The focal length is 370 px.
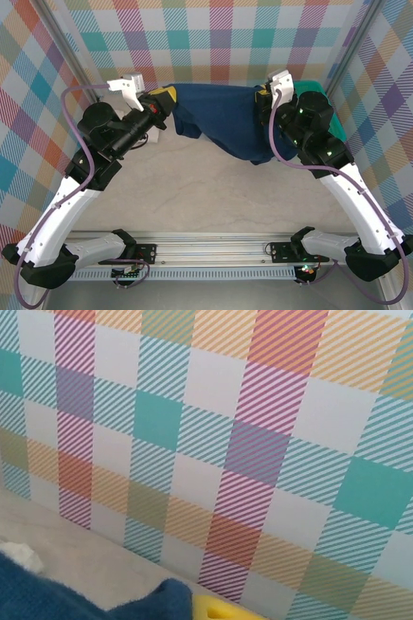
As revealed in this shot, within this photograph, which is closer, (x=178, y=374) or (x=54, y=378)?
(x=178, y=374)

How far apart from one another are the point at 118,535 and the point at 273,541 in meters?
0.33

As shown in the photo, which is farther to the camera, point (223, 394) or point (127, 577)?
point (127, 577)

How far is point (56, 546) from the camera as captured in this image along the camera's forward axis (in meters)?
0.73

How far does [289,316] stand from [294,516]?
0.959ft

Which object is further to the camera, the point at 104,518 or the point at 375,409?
the point at 104,518

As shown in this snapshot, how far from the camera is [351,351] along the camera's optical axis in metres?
0.47

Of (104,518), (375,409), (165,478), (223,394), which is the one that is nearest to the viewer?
(375,409)

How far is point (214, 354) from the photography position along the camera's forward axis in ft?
1.78

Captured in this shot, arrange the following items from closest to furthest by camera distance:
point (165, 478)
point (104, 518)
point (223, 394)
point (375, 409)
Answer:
point (375, 409) → point (223, 394) → point (165, 478) → point (104, 518)

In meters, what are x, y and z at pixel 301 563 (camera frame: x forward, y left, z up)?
(0.616, -0.156, -0.162)

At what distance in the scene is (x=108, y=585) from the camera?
2.202 ft

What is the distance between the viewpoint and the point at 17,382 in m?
0.72

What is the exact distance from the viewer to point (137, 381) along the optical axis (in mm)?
609

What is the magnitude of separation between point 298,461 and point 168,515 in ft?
0.88

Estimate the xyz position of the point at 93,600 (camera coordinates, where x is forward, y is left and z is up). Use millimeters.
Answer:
(635, 199, -238)

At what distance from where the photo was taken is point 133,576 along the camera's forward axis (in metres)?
0.70

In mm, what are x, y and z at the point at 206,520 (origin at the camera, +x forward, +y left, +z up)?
(661, 1, -100)

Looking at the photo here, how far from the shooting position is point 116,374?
62.0 centimetres

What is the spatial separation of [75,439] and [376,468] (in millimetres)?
527

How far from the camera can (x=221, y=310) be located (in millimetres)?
515

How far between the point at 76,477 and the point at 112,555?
0.573ft

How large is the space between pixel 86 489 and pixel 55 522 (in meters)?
0.12
